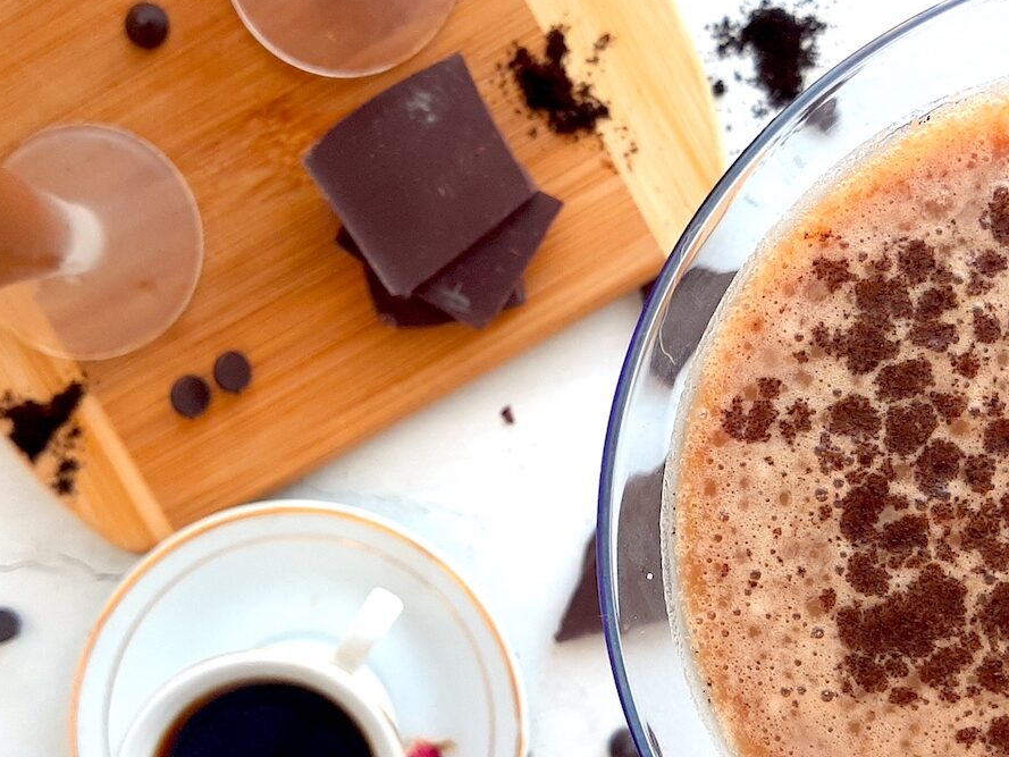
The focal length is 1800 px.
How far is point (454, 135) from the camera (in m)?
0.475
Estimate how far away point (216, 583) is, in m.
0.496
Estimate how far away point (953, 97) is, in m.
0.430
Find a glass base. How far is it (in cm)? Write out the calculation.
Pixel: (106, 245)
Opposite edges: (95, 359), (116, 129)
Span in pixels = √((116 - 95)² + (359 - 129)²) = 231 px
True span ≈ 6.4 cm
Depth = focal length × true span / span in pixels = 1800 × 6.4 / 231 = 49.9 cm
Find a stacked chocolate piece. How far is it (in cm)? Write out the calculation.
Pixel: (431, 201)
Opposite edges: (391, 89), (482, 327)
Span in pixels = √((482 - 391)² + (327 - 89)²) = 255 px
True span ≈ 6.7 cm
Depth = focal length × true span / span in pixels = 1800 × 6.7 / 255 = 47.3 cm
